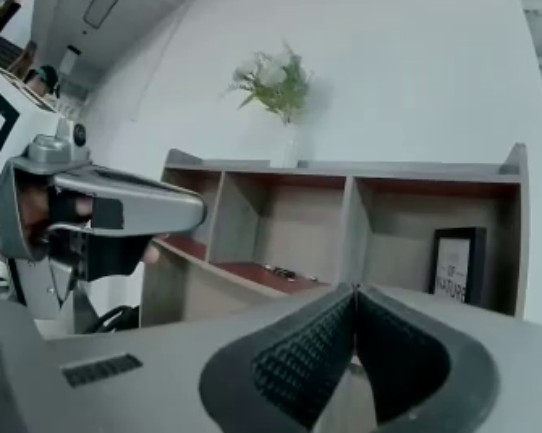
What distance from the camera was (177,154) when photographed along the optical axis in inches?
33.57

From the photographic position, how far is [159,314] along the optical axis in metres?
0.872

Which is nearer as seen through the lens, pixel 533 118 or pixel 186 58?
pixel 533 118

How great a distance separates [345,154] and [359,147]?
4.0cm

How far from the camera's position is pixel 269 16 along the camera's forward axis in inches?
34.27

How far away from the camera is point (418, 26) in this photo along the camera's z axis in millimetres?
441

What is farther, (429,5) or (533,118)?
(429,5)

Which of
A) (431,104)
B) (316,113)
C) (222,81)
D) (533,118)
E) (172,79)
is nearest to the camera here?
(533,118)

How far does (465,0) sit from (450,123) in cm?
41.3

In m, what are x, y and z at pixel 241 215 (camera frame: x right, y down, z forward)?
(-0.076, -0.001, 0.668)

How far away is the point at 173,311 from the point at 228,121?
69.9 cm

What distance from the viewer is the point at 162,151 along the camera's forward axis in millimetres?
1190

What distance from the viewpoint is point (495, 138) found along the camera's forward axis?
1.060 ft

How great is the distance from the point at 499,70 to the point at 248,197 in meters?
0.700

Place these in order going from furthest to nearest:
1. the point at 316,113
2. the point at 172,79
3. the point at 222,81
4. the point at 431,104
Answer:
the point at 172,79 > the point at 222,81 > the point at 316,113 > the point at 431,104

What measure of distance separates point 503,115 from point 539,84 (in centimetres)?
11.9

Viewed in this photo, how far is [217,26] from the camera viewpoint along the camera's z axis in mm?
1168

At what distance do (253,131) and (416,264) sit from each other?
2.044 feet

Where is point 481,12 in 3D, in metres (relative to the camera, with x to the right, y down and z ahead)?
(0.507, -0.515, 0.320)

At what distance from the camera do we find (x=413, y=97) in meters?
0.446

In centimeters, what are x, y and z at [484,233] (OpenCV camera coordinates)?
(24.9, 3.5, 22.4)

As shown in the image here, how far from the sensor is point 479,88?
34.1 centimetres

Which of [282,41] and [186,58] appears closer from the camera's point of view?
[282,41]
